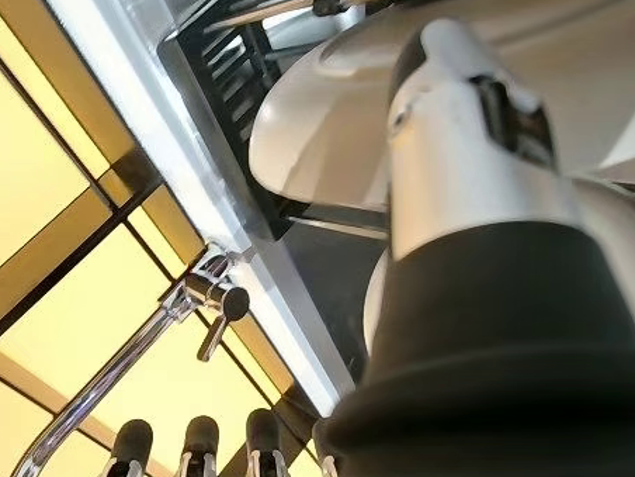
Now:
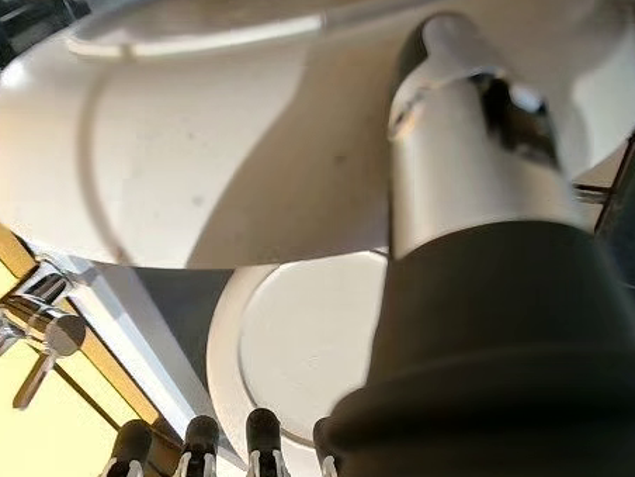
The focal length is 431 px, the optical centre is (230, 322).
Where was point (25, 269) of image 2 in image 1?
[197, 252]
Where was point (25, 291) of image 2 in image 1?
[200, 269]
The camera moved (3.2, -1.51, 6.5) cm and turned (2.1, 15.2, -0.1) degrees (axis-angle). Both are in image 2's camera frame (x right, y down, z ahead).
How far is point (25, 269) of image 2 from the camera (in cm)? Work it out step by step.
Match in image 1: (197, 252)
Lens distortion: small
With the camera's turn undone = (197, 252) rotated by (-2.1, -15.2, 0.1) degrees = (77, 264)
Parallax in x = 77 - 25 = 52 px
Pixels from centre = 77 - 230 = -153 px
Depth = (focal length * move right - pixels from centre * move ahead) / parallax = (431 * 3.2 - (-153) * 6.5) / 52 = (1379.2 - (-994.5)) / 52 = 2373.7 / 52 = 45.6 cm
